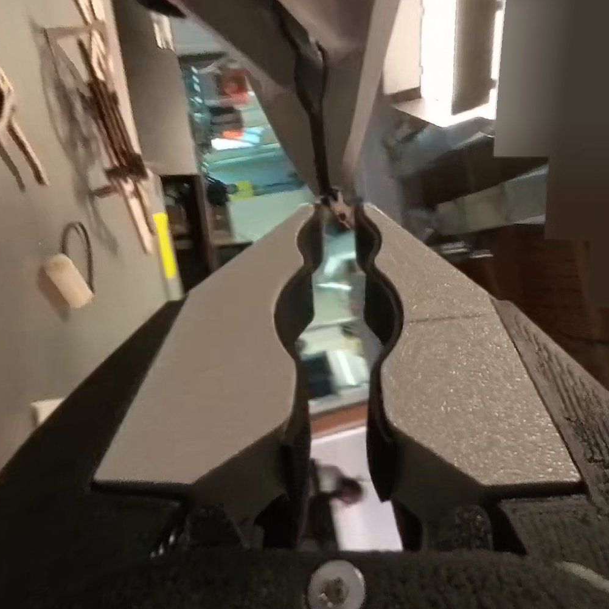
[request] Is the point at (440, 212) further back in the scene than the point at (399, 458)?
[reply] yep
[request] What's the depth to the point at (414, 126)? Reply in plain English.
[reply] The distance from the camera to the point at (414, 126) is 177.1 inches.
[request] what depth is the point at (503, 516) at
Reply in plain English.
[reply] Looking through the camera, the point at (503, 516) is about 2.5 inches away.
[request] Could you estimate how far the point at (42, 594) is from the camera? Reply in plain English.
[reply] The camera sees the point at (42, 594) at a depth of 2.4 inches.
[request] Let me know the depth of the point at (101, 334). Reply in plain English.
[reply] As far as I can tell, the point at (101, 334) is 10.3 inches from the camera.
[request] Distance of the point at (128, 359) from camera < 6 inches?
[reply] yep
